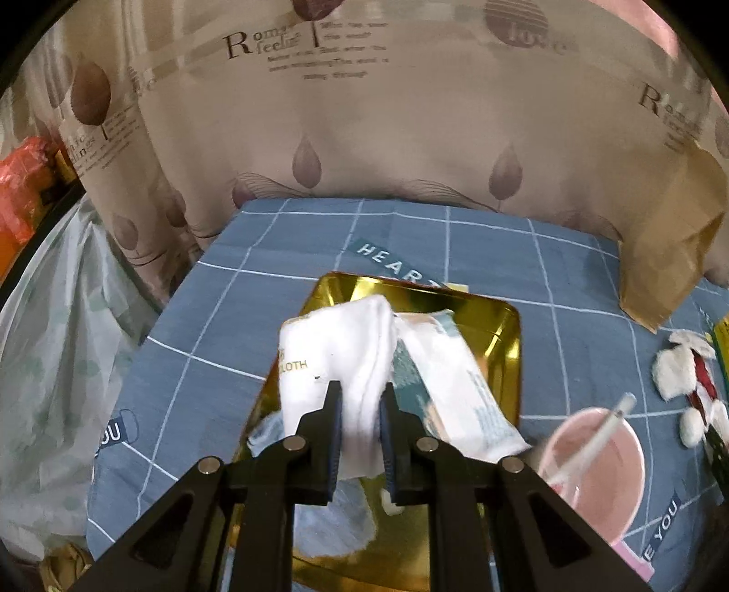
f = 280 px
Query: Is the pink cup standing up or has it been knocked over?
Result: The pink cup is standing upright with a light-coloured utensil in it.
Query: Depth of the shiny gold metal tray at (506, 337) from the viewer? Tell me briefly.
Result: Maybe 21.3 cm.
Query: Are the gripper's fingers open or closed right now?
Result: Open, with a gap between them
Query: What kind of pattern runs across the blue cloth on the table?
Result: White lines forming a grid, with some words
